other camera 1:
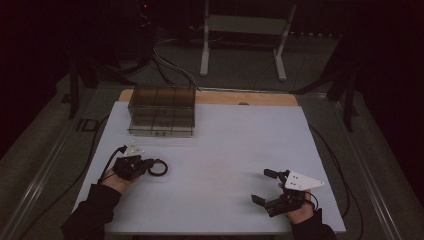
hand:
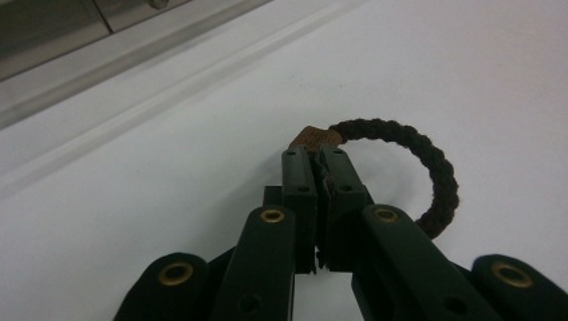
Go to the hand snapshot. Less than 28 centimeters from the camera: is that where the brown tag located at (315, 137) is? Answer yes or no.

Yes.

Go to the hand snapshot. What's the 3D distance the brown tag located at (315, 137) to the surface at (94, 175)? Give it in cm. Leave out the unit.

11.1

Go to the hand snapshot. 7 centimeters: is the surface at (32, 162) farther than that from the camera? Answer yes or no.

Yes.

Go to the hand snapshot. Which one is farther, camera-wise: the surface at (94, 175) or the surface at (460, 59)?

surface at (460, 59)

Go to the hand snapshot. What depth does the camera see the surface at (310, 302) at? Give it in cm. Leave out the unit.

12.2

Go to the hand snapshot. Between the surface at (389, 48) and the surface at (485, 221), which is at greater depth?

surface at (389, 48)

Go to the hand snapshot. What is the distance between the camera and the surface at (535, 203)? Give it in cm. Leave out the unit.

14.5

